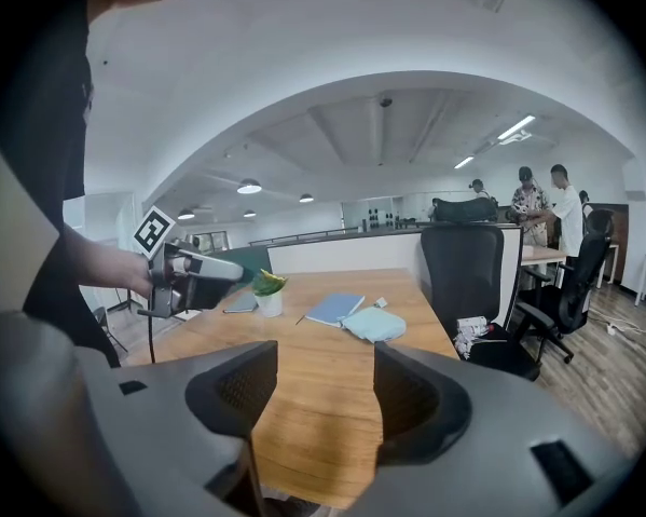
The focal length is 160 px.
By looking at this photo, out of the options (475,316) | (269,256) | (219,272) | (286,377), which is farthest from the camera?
(269,256)

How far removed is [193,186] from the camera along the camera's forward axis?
3.309m

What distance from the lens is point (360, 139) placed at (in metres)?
3.658

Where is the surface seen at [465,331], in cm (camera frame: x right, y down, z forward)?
(70.2, 35.8, 60.9)

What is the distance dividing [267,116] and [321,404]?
183.2 cm

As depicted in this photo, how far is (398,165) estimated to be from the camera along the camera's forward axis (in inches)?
193.51

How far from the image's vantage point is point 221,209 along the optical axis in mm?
4630

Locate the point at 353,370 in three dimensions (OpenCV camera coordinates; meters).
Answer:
(0.065, 0.244, 0.310)

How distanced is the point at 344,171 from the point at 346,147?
1.437 m

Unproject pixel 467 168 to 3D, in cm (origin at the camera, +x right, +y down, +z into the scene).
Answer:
(486.9, -307.8, 405.8)

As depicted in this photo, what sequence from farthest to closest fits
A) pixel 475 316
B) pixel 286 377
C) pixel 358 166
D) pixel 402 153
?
pixel 358 166 > pixel 402 153 > pixel 475 316 > pixel 286 377

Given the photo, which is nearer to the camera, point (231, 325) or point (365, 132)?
point (231, 325)

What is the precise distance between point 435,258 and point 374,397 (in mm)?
779

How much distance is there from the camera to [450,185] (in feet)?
15.087

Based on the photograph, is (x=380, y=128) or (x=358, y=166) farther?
(x=358, y=166)

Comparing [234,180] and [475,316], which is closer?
[475,316]

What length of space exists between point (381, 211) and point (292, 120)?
408.3cm

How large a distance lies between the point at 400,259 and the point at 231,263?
3.061ft

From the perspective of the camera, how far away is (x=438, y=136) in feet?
10.436

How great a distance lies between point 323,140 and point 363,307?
4.278 metres

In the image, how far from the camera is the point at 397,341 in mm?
371

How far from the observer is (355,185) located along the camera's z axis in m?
5.481

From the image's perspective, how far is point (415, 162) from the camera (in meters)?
4.712
